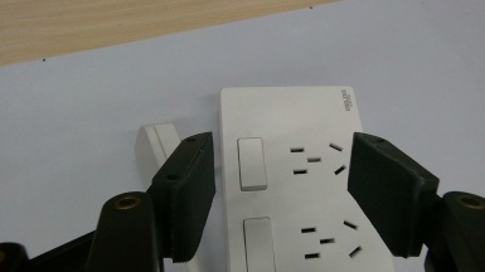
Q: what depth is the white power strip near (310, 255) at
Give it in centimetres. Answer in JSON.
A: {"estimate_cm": 13.8}
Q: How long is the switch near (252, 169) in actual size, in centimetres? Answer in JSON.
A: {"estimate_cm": 2.9}
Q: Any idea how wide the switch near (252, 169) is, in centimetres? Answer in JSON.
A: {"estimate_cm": 1.3}
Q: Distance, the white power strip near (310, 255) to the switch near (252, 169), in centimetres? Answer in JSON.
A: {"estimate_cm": 5.3}
